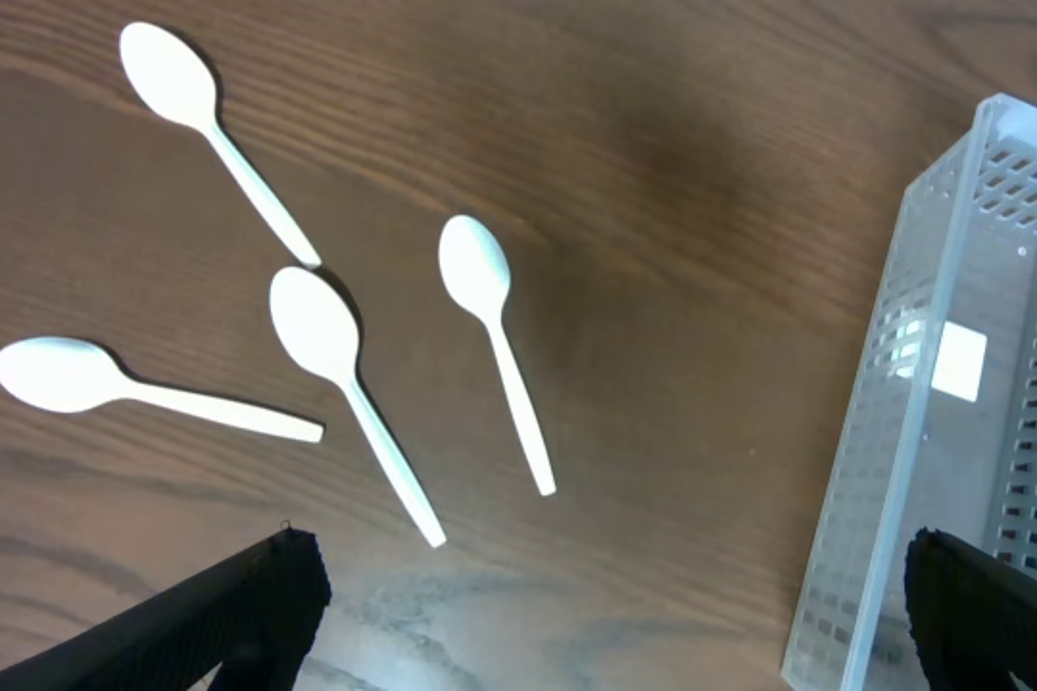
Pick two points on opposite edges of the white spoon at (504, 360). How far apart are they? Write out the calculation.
Actual size ≈ 16.8 cm
Opposite edges: (456, 216), (549, 493)
Size in pixels = √((549 - 456)² + (493 - 216)²) = 292 px
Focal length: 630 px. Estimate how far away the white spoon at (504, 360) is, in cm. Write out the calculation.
Distance = focal length · actual size / size in pixels = 630 · 16.8 / 292 = 36.2 cm
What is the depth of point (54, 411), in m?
0.318
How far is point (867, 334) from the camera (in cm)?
39.0
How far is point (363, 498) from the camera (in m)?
0.331
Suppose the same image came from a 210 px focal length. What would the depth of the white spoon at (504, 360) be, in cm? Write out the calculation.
Distance = focal length · actual size / size in pixels = 210 · 16.8 / 292 = 12.1 cm
